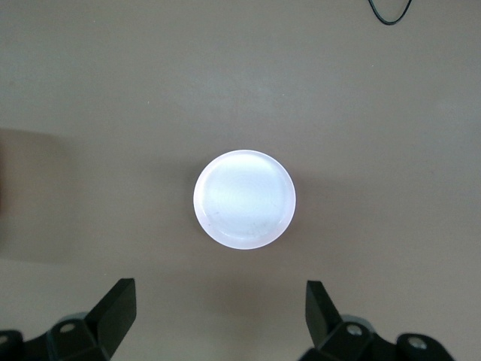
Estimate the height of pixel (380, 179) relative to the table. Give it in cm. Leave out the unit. 0.0
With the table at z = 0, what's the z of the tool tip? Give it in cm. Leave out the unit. 38.4
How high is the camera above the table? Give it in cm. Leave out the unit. 53.5
